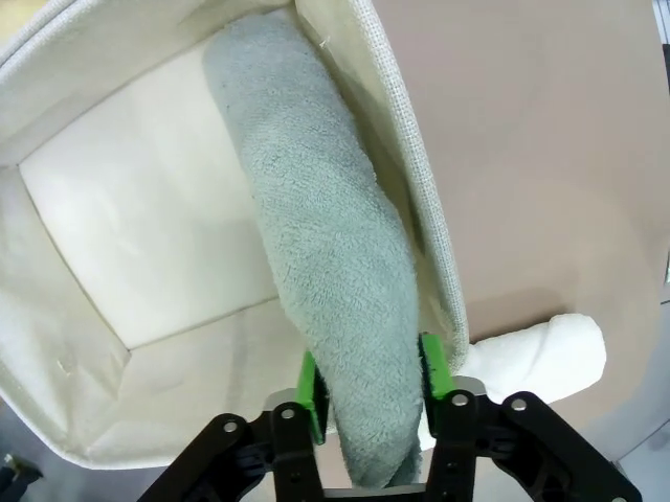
The spot at (182, 64) sits 8 inches from the camera.
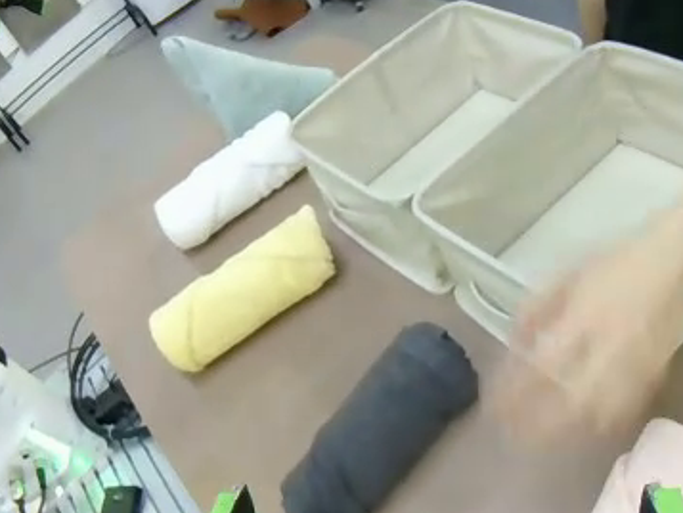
The spot at (230, 468) sits 27 inches from the camera.
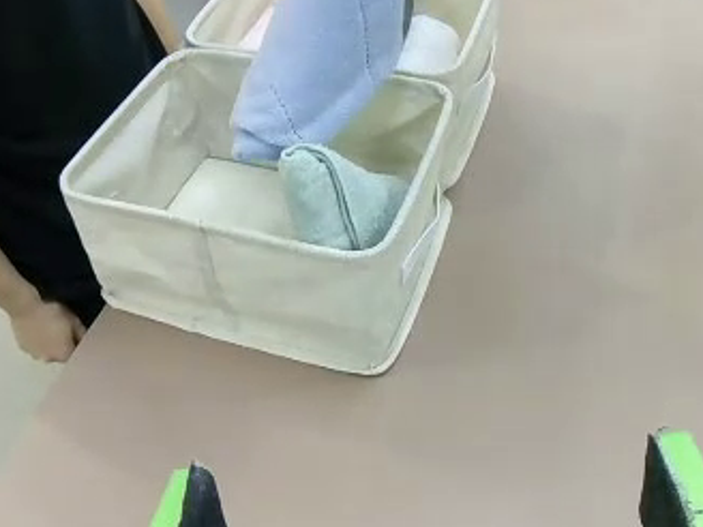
The spot at (118, 138) sits 25 inches from the camera.
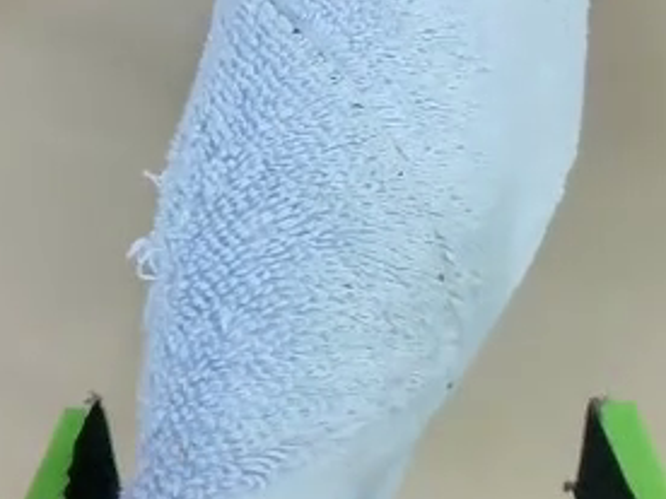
The spot at (266, 278) sits 5 inches from the camera.
